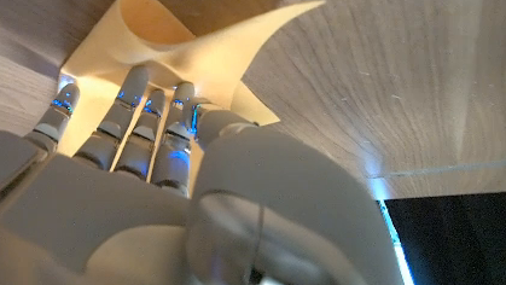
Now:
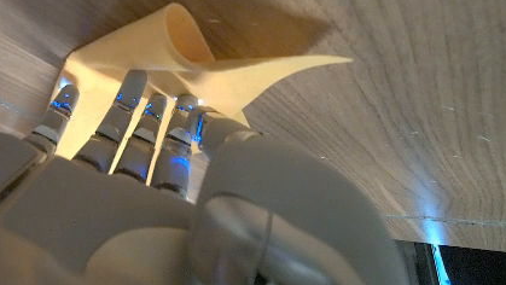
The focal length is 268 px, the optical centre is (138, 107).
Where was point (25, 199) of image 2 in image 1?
on the gripper
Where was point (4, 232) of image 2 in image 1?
on the gripper
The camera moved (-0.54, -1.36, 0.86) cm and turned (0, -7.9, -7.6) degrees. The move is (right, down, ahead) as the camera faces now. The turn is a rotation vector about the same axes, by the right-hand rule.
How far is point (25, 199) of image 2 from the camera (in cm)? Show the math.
In image 1: it moves with the camera, so can't triangulate
Depth ~ 5.9 cm
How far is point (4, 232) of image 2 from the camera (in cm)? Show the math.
In image 1: it moves with the camera, so can't triangulate
Depth ~ 5.3 cm
